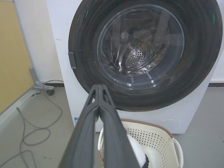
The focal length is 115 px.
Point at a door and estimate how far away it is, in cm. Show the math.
Position in the image: (201, 47)
Endpoints: (68, 55), (217, 55)
Size in pixels = 217 − 68 = 149 px
Actual size ≈ 49.0 cm
Distance from the camera = focal length × actual size ÷ size in pixels = 115 × 49.0 ÷ 149 = 37.8 cm
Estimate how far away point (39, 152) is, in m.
0.599
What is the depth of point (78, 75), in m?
0.445
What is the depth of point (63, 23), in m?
0.384
